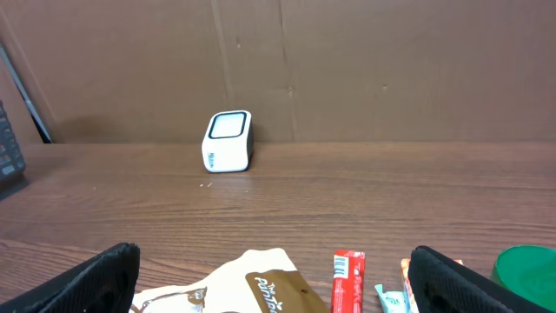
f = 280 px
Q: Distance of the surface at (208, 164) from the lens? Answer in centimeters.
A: That's 55.3 centimeters.
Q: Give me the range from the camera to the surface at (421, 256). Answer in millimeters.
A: Depth: 87 millimeters.
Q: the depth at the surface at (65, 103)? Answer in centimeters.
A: Somewhere near 82.2 centimeters.
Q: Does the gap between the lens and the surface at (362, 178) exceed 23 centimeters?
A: yes
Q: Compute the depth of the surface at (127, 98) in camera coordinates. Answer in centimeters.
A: The depth is 74.3 centimeters.
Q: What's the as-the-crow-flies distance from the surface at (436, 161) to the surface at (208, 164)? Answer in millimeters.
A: Looks like 422 millimeters.
